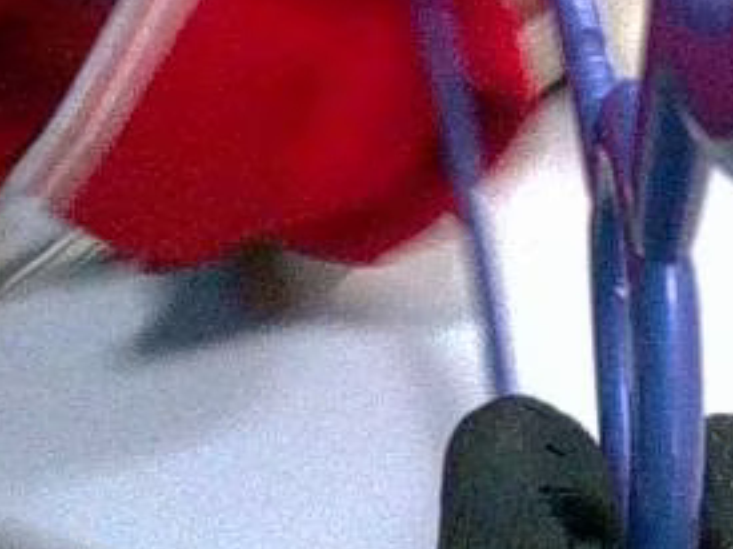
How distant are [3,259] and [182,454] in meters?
0.103

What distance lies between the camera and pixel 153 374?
0.975 ft

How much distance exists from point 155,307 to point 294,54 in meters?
0.104

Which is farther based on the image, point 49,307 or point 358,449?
point 49,307

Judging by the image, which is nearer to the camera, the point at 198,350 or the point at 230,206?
the point at 230,206

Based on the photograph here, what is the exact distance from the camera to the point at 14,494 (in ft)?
0.860

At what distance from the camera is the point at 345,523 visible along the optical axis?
0.243 meters

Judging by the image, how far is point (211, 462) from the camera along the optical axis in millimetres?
265

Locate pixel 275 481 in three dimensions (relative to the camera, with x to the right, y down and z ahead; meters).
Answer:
(-0.021, 0.049, 0.258)

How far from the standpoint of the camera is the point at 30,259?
342mm

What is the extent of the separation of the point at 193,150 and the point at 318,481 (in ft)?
0.262

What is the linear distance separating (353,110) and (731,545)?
0.657 feet

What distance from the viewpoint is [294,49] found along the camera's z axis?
24.9 cm

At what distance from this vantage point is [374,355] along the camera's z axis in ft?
0.966

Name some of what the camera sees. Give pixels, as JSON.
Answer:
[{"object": "blue wire hanger", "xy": [662, 329]}]

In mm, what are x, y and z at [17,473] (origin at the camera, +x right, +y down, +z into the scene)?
(-81, 47, 269)

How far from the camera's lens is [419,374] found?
28.6cm
